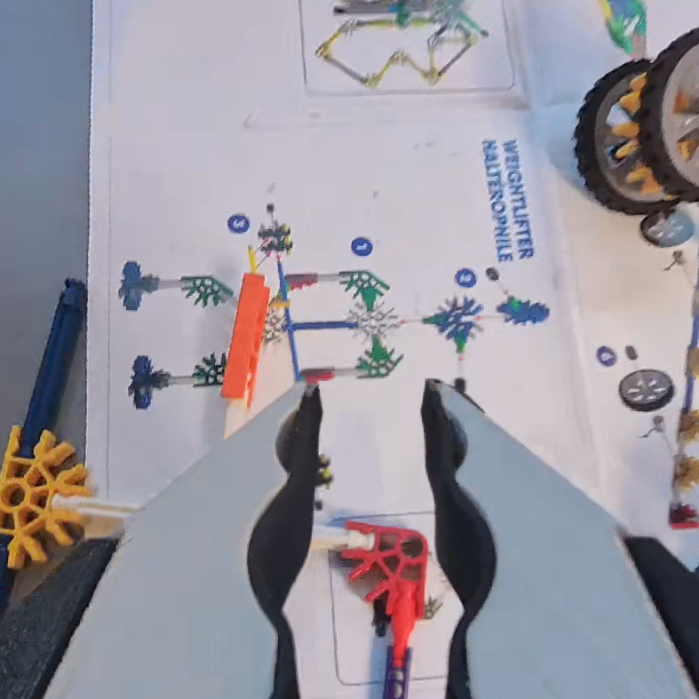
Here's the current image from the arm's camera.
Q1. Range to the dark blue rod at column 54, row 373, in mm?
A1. 206 millimetres.

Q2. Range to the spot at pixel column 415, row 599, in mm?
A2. 182 millimetres.

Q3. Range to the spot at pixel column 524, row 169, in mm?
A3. 243 millimetres.

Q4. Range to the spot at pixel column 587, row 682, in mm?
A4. 69 millimetres.

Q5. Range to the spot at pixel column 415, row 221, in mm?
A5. 234 millimetres.

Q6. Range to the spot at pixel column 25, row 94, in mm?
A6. 249 millimetres.

